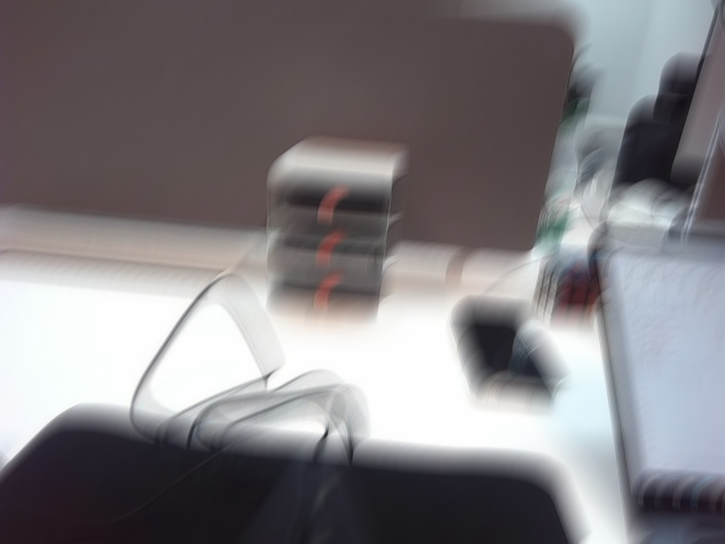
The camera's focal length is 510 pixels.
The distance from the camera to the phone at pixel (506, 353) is 510 millimeters.
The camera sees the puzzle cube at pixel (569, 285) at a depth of 614 millimeters.
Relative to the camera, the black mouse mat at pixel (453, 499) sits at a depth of 334 millimeters.
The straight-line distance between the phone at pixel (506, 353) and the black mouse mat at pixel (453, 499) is 205 millimeters.
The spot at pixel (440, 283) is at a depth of 691 millimeters.
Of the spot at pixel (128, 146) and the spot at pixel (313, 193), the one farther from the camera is the spot at pixel (128, 146).
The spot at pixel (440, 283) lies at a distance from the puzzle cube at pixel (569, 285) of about 162 millimeters.
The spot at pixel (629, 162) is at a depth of 2081 millimeters.
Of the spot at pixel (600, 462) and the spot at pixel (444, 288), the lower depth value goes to the spot at pixel (600, 462).
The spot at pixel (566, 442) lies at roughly 404 millimeters from the camera.
